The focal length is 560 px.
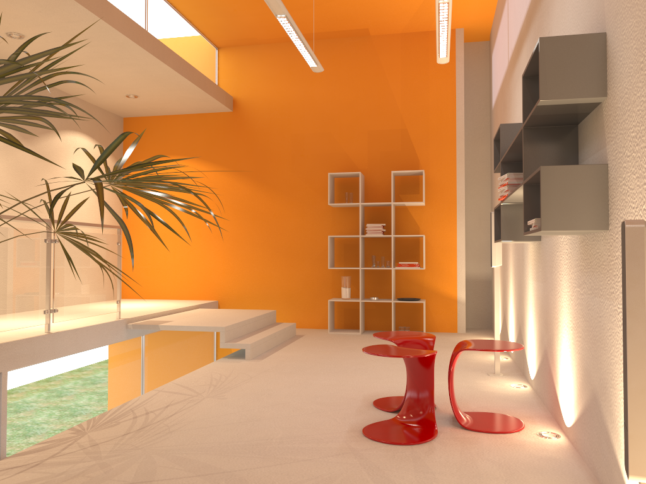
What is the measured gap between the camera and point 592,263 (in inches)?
96.4

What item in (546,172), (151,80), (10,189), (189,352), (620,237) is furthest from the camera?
(189,352)

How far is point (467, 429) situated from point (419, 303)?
4071 mm

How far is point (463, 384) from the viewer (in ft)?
13.6

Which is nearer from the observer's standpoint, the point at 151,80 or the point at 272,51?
the point at 151,80

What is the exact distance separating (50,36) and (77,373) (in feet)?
9.92

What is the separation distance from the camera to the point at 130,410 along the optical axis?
136 inches

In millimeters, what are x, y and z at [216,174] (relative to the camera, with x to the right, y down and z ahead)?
(-1466, -927, 7717)

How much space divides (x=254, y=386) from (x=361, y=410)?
3.20ft

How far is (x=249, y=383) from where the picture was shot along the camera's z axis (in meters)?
4.20

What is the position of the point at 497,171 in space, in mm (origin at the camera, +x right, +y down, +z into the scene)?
(1285, -523, 4121)

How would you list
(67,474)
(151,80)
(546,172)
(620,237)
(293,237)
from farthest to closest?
1. (293,237)
2. (151,80)
3. (67,474)
4. (546,172)
5. (620,237)

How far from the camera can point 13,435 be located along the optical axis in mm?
4039

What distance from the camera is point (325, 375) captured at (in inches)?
176

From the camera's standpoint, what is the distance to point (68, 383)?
464cm

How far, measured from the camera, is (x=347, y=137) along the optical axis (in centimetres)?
735

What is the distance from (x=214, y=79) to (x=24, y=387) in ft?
16.0

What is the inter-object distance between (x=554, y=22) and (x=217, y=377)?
340 cm

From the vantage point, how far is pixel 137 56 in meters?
5.58

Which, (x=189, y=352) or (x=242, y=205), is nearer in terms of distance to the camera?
(x=189, y=352)

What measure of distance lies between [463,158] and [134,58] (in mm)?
4005

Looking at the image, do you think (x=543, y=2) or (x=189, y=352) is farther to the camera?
(x=189, y=352)

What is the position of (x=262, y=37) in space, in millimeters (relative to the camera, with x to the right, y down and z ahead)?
(-804, -2704, 7390)
